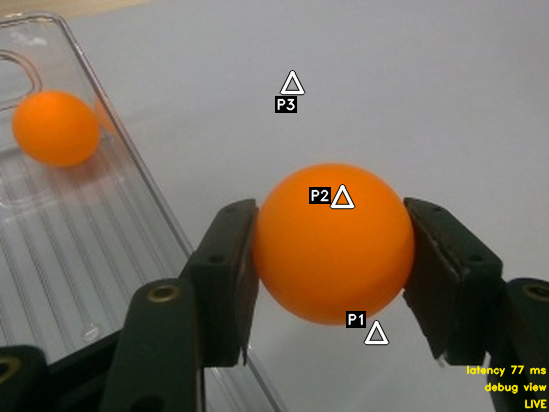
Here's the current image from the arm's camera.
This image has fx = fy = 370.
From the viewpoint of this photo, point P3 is 28.2 cm away.
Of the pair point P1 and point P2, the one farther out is point P1.
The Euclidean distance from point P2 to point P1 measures 15.0 cm.
